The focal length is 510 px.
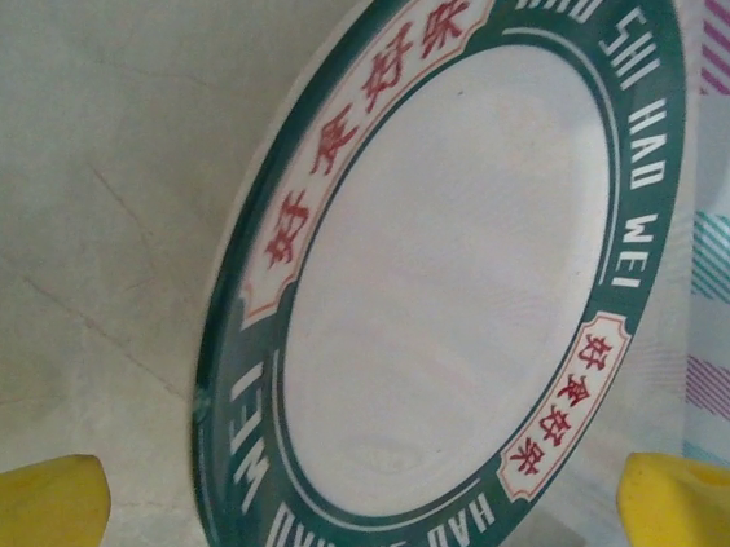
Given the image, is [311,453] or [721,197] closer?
[311,453]

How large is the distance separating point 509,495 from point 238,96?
178 millimetres

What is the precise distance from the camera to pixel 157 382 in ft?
0.372

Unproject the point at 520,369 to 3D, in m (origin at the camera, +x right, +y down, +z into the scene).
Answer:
(0.063, 0.039, 0.204)

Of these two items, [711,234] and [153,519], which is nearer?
[153,519]

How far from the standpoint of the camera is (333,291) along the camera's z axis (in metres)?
0.134

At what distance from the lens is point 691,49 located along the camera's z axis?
0.240m

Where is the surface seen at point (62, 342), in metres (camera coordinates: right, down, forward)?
(-0.059, 0.013, 0.098)

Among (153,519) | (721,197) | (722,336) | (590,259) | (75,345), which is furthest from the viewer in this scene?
(722,336)

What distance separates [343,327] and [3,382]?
7.8 centimetres

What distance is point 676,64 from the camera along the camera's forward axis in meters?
0.174

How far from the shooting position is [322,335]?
5.35 inches

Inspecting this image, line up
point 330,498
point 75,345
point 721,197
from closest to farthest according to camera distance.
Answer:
1. point 75,345
2. point 330,498
3. point 721,197

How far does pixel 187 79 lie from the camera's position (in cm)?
9.7

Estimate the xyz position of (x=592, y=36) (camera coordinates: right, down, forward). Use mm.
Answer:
(67, -70, 153)

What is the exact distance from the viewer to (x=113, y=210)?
0.096 m

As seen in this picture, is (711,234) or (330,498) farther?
(711,234)

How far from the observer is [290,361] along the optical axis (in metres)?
0.129

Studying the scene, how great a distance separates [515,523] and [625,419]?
0.679 ft

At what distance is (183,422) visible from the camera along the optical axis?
122 millimetres

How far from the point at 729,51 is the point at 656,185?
113 mm

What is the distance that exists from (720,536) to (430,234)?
10.1cm

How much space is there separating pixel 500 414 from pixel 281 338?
0.117 meters
